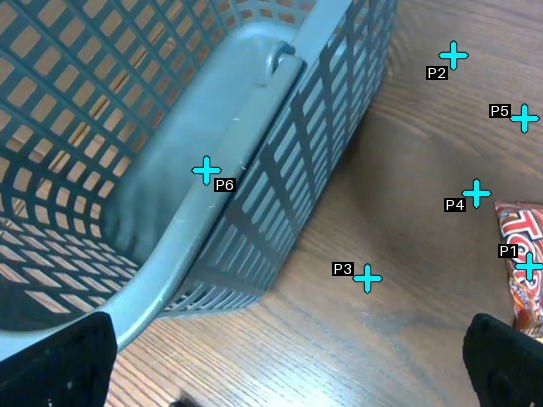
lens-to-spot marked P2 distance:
0.45 m.
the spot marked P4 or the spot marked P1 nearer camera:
The spot marked P1.
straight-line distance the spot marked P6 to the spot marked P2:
0.43 m.
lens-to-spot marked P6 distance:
0.15 m.
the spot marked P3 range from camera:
0.38 m.
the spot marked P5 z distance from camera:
0.40 m.
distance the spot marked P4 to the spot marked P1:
0.09 m.
